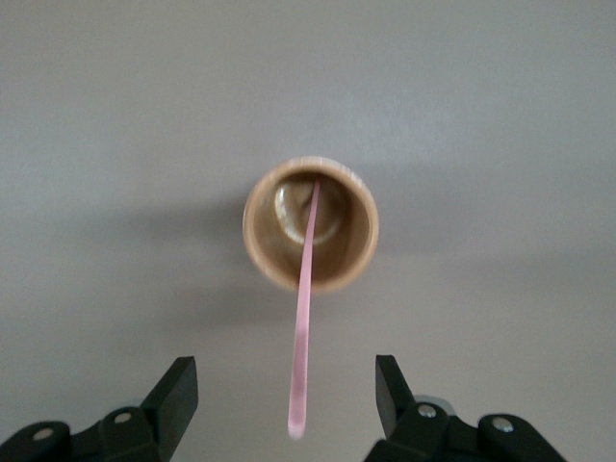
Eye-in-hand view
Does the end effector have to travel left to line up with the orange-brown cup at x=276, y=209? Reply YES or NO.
YES
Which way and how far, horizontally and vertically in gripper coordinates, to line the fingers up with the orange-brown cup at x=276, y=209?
0.018 m to the left and 0.060 m up
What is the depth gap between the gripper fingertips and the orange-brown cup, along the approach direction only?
~0.186 m
